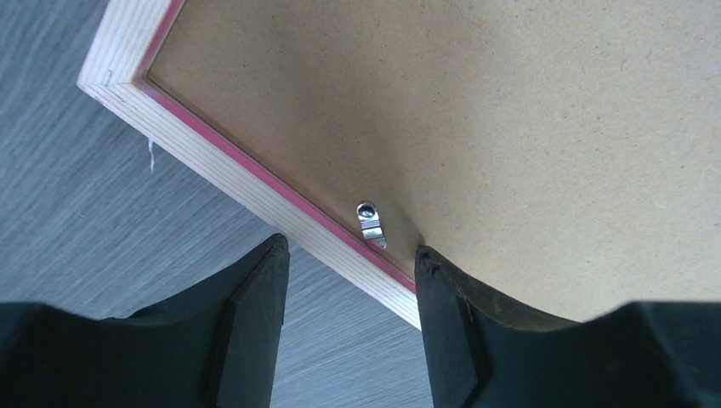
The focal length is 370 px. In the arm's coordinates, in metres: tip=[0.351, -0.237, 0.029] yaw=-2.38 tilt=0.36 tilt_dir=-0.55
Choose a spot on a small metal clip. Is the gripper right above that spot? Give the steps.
Small metal clip: at (366, 212)
Spot straight below the gripper: (356, 229)
Gap right in the picture ≈ 0.005 m
Gap up in the picture ≈ 0.011 m
Picture right, in the arm's axes = (cos(yaw), sin(yaw)) = (cos(-2.38), sin(-2.38)) = (-0.724, -0.690)
Picture up, in the arm's axes = (-sin(yaw), cos(yaw)) = (0.690, -0.724)
Move = gap right · picture right + gap up · picture up = 0.005 · (-0.724, -0.690) + 0.011 · (0.690, -0.724) = (0.004, -0.011) m
Goal = tip + move = (0.351, -0.237) + (0.004, -0.011) = (0.355, -0.248) m
Distance to move = √(0.004² + (-0.011)²) = 0.012 m
Lined up (within 0.02 m)? 0.012 < 0.02, so yes
